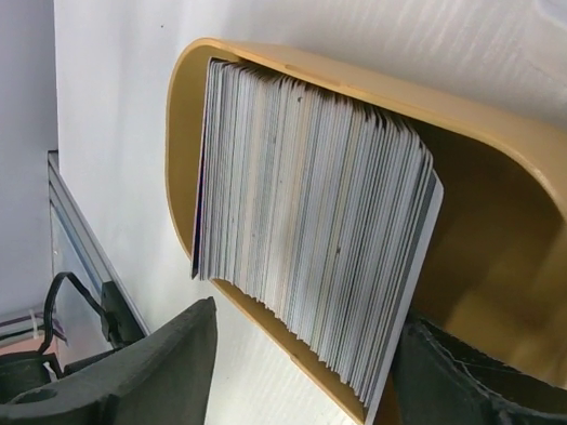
Please tell me the depth of the tan oval tray at pixel <528, 280> as seen from the camera.
a) 8 centimeters b) 14 centimeters c) 26 centimeters d) 4 centimeters
-> b
sideways offset the tan oval tray at pixel <528, 280> vs gripper
a) right by 7 centimeters b) left by 7 centimeters
-> a
